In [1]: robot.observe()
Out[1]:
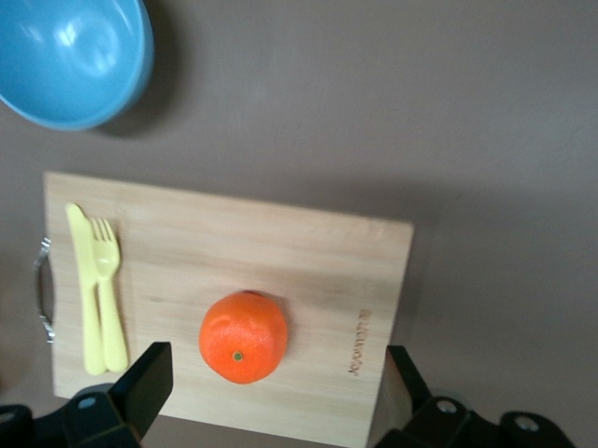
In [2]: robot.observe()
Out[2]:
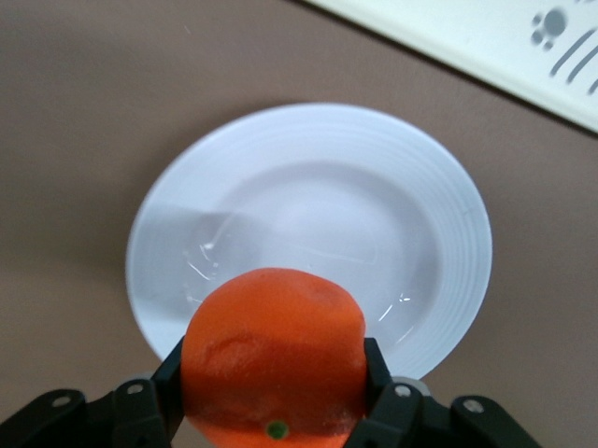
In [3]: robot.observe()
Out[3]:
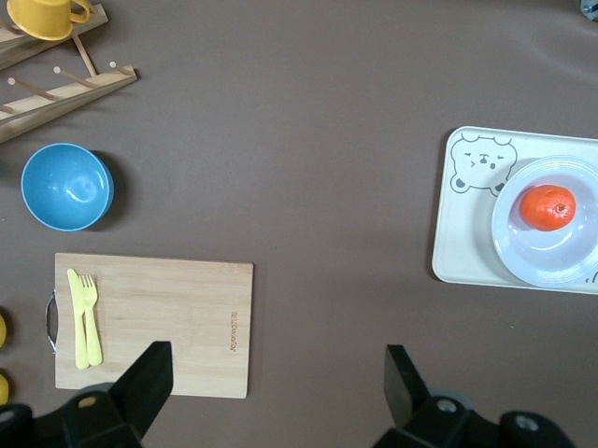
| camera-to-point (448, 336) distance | 0.637m |
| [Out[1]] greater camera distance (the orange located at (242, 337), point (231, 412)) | point (231, 412) |
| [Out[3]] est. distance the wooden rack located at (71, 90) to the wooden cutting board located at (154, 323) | 0.394m |
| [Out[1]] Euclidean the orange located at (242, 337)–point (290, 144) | 0.166m |
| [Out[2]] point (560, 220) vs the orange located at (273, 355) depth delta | 0.123m |
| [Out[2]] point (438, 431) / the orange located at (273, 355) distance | 0.054m |
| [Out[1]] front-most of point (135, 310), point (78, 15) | point (78, 15) |
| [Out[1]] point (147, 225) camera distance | 0.327m |
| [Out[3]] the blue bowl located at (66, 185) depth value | 0.581m |
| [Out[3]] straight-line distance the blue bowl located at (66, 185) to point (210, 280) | 0.278m |
